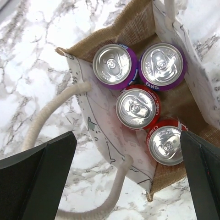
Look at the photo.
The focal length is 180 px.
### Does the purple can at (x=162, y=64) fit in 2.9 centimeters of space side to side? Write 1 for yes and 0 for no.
0

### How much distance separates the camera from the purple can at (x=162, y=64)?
23.0 centimeters

